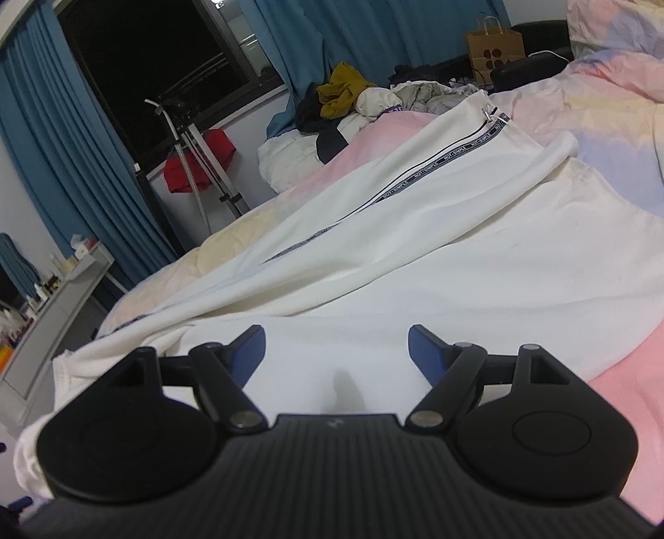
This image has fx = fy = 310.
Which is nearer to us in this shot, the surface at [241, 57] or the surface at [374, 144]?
the surface at [374, 144]
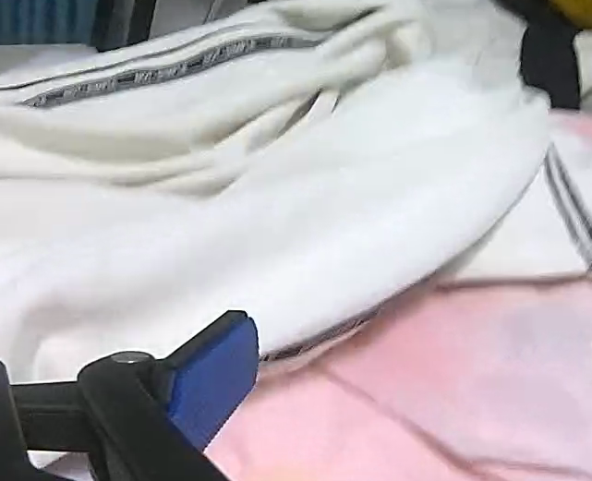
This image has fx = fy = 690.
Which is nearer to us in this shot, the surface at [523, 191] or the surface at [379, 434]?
the surface at [379, 434]
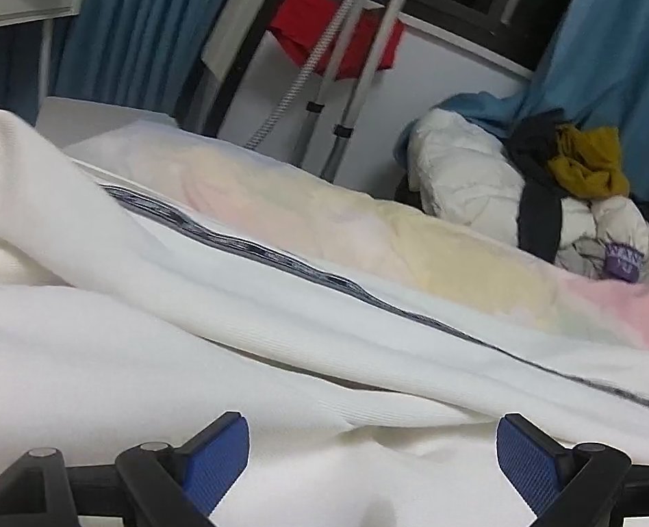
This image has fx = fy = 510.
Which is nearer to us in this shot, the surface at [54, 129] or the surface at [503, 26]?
the surface at [54, 129]
